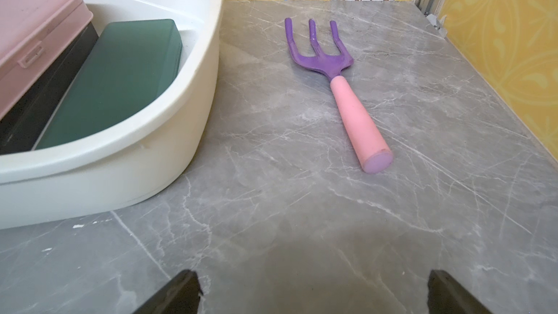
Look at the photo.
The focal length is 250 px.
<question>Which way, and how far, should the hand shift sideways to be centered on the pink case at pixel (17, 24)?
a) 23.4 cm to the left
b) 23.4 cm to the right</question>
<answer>a) 23.4 cm to the left</answer>
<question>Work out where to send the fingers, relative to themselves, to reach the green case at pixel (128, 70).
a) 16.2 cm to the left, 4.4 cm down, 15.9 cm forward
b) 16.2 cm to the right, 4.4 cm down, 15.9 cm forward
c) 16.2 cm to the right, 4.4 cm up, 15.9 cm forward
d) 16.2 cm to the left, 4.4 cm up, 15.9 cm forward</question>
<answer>d) 16.2 cm to the left, 4.4 cm up, 15.9 cm forward</answer>
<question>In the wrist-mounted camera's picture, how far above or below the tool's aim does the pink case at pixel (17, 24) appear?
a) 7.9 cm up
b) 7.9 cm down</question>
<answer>a) 7.9 cm up</answer>
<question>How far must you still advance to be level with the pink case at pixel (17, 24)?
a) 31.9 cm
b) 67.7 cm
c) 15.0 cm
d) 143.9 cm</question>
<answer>c) 15.0 cm</answer>
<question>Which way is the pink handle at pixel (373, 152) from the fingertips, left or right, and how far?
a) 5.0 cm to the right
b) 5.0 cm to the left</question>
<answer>a) 5.0 cm to the right</answer>
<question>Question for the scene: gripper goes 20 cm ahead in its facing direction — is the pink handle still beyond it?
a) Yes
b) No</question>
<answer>b) No</answer>
